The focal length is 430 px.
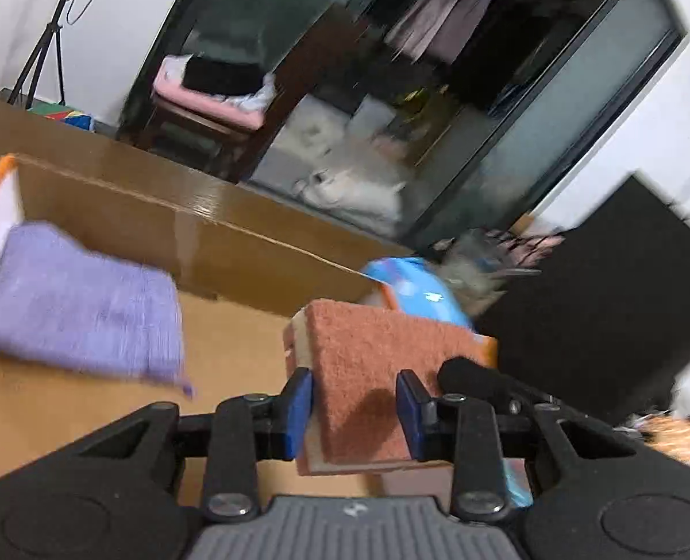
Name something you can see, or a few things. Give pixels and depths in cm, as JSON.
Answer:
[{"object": "folded purple towel", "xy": [83, 304], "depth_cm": 22.6}, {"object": "open cardboard box", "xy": [129, 213], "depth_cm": 26.9}, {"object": "sponge", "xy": [359, 368], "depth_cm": 15.6}]

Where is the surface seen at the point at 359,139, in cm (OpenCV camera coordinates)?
(11.6, -117.7, 345.5)

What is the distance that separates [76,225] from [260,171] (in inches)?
78.18

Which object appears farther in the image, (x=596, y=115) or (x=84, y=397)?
(x=596, y=115)

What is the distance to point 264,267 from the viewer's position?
13.24 inches

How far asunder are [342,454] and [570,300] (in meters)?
0.47

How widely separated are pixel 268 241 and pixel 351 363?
18.9cm

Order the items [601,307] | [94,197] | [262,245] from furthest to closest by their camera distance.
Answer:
[601,307], [262,245], [94,197]

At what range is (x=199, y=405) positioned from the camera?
26.4 cm

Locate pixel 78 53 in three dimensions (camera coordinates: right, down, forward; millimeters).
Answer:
(-1028, -859, 1238)

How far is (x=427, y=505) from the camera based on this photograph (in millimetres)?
60

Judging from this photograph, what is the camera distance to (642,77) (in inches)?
76.14

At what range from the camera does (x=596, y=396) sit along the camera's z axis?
0.43 metres

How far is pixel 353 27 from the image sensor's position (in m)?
1.17

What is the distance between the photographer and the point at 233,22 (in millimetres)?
1517

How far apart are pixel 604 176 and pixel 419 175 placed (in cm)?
161.4

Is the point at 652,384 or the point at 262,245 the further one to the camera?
the point at 652,384

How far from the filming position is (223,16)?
1.48 meters
